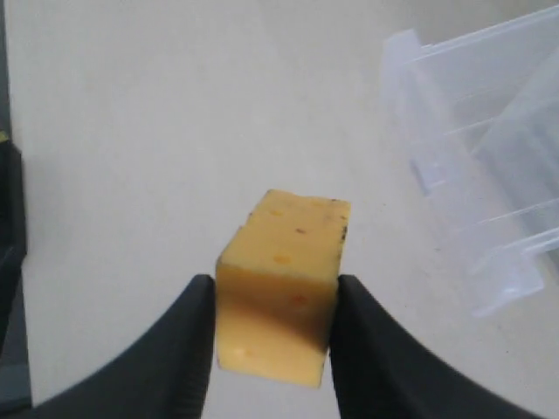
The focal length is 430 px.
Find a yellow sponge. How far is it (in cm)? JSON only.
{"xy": [286, 250], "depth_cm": 11.9}
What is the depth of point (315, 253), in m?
0.119
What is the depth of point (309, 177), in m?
0.444
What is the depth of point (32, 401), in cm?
33.6
